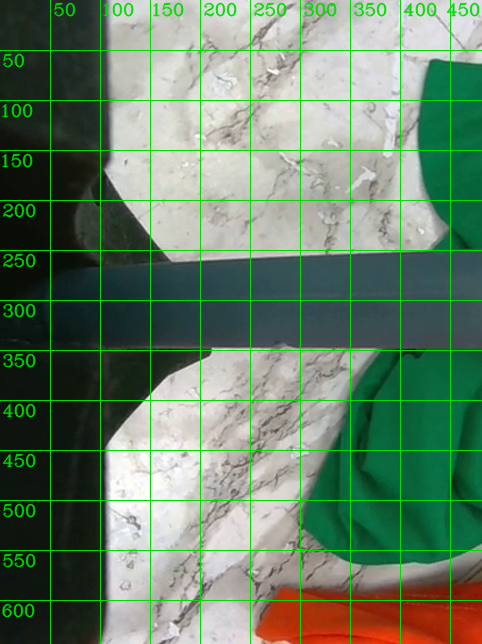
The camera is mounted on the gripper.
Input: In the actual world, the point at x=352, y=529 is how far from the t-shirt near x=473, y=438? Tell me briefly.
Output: Approximately 7.7 cm.
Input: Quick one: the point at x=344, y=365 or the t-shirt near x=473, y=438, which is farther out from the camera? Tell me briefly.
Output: I think the point at x=344, y=365.
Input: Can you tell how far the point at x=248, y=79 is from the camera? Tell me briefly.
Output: I'd estimate 29.9 cm.
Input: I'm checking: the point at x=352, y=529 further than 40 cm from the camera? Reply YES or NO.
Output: NO
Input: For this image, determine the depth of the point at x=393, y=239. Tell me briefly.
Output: Estimated at 30.2 cm.
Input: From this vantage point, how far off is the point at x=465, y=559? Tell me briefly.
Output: 30.1 cm, roughly.
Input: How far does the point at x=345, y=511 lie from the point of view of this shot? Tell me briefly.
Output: About 26.5 cm from the camera.
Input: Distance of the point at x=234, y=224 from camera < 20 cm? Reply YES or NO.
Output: NO
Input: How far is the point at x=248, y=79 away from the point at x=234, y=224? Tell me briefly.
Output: 8.0 cm or so.
